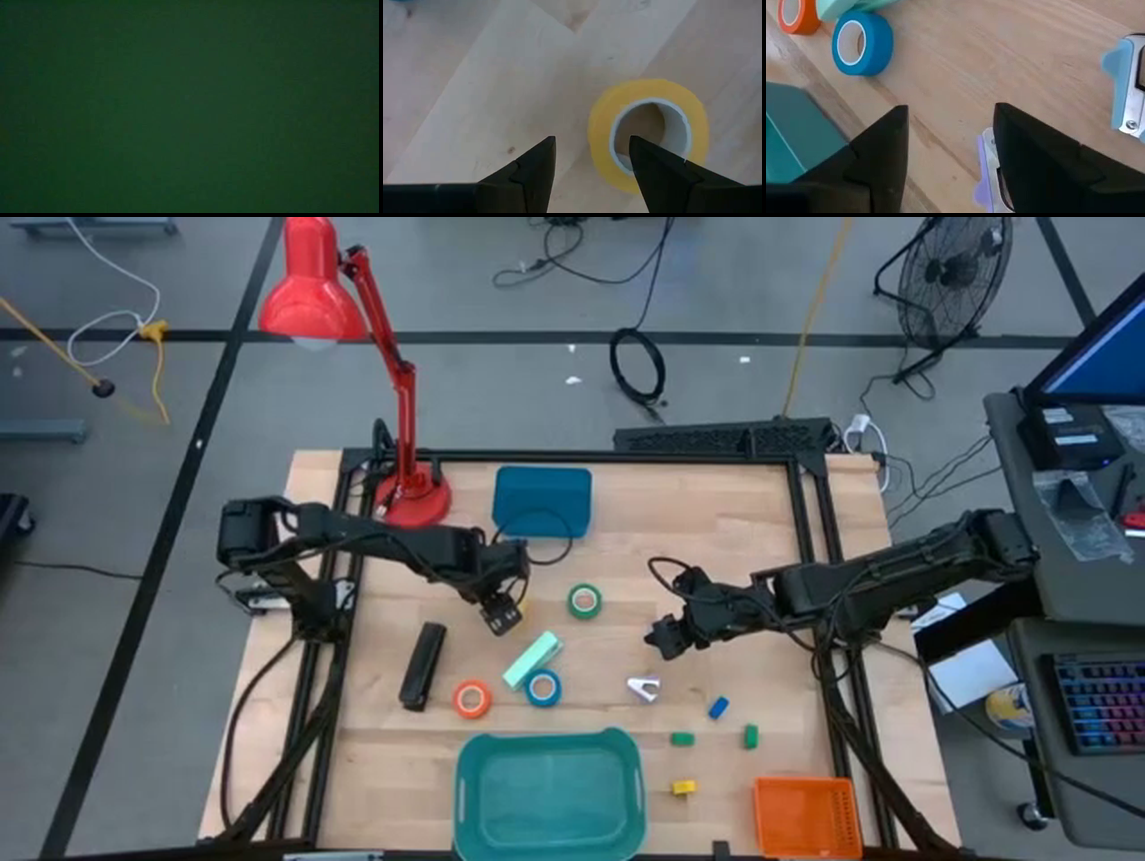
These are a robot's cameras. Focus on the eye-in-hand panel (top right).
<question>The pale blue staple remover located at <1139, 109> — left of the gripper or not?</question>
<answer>no</answer>
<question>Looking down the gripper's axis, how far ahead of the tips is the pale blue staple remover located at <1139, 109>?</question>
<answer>Approx. 51 millimetres.</answer>
